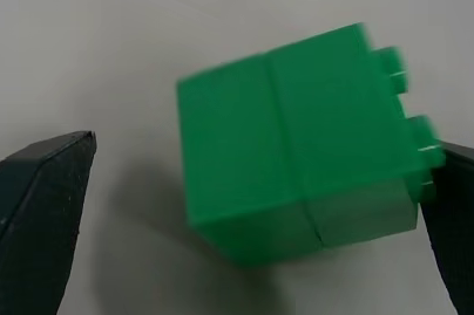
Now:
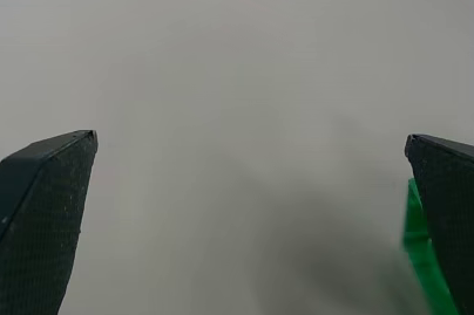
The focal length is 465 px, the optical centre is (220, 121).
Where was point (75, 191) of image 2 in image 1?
on the gripper
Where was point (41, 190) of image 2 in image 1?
on the gripper
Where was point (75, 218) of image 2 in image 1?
on the gripper
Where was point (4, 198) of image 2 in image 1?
on the gripper
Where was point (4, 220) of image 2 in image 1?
on the gripper
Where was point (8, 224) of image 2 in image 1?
on the gripper
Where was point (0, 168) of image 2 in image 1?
on the gripper
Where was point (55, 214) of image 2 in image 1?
on the gripper
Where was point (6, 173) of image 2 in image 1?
on the gripper
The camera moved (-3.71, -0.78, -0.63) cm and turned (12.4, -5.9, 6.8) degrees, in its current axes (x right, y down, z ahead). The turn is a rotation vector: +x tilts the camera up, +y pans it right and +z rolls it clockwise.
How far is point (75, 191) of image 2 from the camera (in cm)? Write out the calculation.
Same point in image 1: it moves with the camera, so can't triangulate
Estimated depth: about 8.9 cm
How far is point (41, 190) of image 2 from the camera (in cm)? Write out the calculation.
Same point in image 1: it moves with the camera, so can't triangulate
Estimated depth: about 7.1 cm
